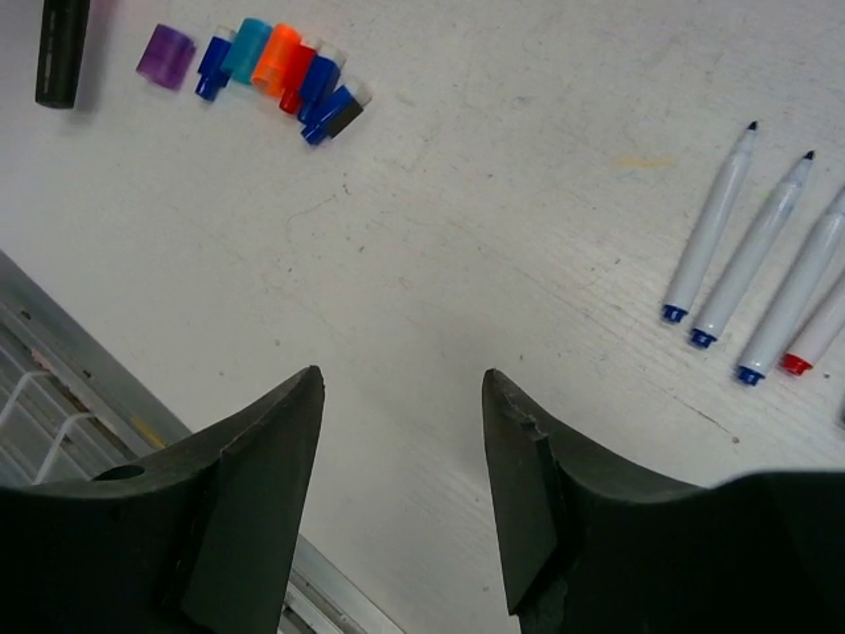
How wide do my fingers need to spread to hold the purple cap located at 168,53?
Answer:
Roughly 0.024 m
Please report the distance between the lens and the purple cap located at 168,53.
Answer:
Roughly 0.295 m
